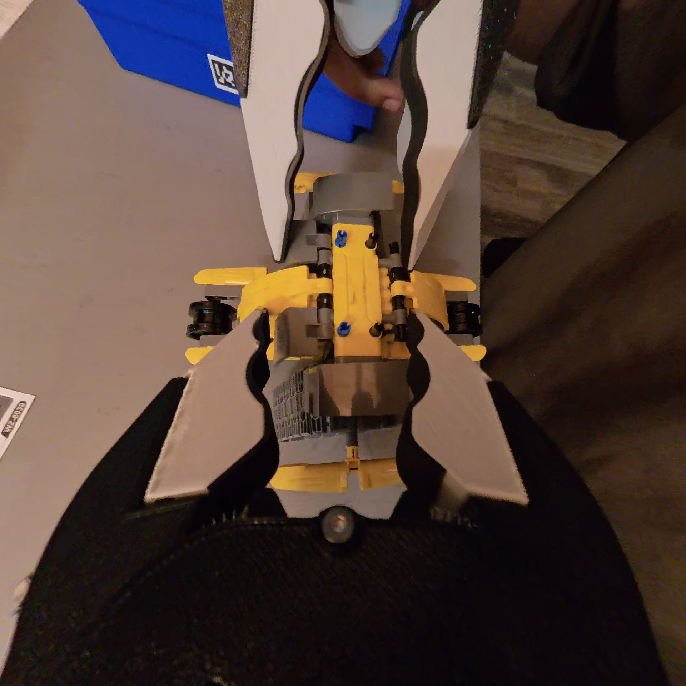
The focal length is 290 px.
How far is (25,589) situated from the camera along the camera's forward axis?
0.19m

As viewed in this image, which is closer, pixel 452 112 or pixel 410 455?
pixel 410 455

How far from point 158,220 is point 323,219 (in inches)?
8.17

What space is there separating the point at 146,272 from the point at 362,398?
24.2 cm

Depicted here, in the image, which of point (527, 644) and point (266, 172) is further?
point (266, 172)

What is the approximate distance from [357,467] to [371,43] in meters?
0.20

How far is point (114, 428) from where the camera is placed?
0.22m

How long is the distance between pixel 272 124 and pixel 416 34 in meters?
0.06

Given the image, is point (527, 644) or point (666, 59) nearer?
point (527, 644)

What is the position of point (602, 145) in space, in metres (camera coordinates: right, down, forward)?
(1.392, -1.057, 1.544)

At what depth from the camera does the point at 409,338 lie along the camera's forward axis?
12.9 cm

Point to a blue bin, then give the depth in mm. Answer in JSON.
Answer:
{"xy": [167, 40], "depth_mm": 274}

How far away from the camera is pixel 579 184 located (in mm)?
1441

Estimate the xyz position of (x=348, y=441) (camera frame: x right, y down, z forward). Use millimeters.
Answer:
(3, 51, 149)

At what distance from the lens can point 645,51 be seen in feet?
0.69

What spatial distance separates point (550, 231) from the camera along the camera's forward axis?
0.25 m

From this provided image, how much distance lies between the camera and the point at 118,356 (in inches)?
9.26

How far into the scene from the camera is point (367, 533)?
5.1cm
